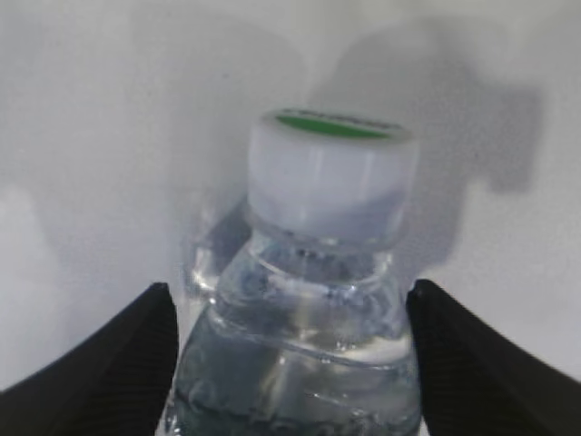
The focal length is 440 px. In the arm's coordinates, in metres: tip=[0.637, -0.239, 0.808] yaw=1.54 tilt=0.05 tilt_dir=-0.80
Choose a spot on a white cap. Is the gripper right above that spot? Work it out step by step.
White cap: pixel (327, 182)
Spot straight below the gripper: (288, 294)
Gap right in the picture ≈ 0.009 m
Gap up in the picture ≈ 0.035 m
Picture right, in the arm's axes = (cos(yaw), sin(yaw)) = (cos(1.54), sin(1.54)) = (0.031, 1.000)
Picture up, in the arm's axes = (-sin(yaw), cos(yaw)) = (-1.000, 0.031)
Move = gap right × picture right + gap up × picture up = 0.009 × (0.031, 1.000) + 0.035 × (-1.000, 0.031) = (-0.035, 0.010) m
Goal = tip + move = (0.637, -0.239) + (-0.035, 0.010) = (0.602, -0.229) m
Distance to move = √((-0.035)² + 0.010²) = 0.036 m
Lined up (within 0.02 m)? 0.036 ≥ 0.02, so no
